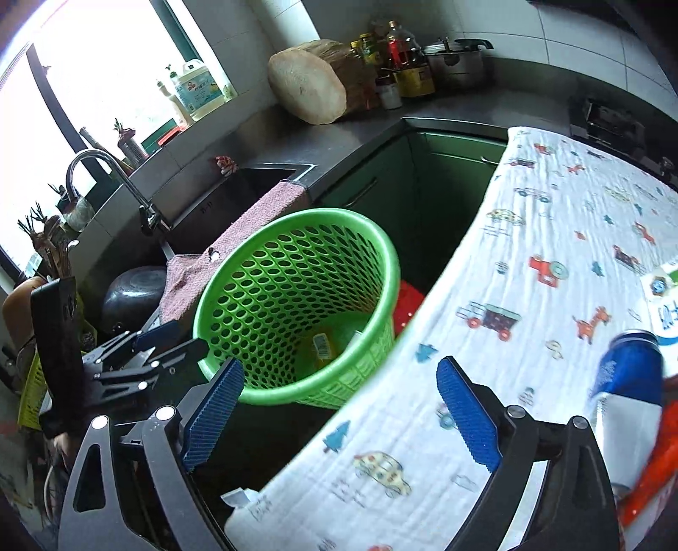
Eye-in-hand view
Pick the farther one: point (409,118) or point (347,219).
point (409,118)

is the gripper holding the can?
No, it isn't.

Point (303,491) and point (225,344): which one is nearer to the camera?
point (303,491)

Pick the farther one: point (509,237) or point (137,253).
point (137,253)

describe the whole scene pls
It's a kitchen corner with a sink and curved faucet under a bright window, dark counters and green cabinets. A green perforated basket sits in the middle, next to a white cloth printed with vehicles, trees and animals, with a blue and silver can at the right edge. Bottles, a pot and a thick round wooden block stand along the back counter, and black gripper parts with blue pads show in the foreground.

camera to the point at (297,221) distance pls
37.5 cm

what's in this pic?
A kitchen with a green plastic basket near the sink and a counter covered by a patterned white cloth, seen past black gripper fingers with blue pads.

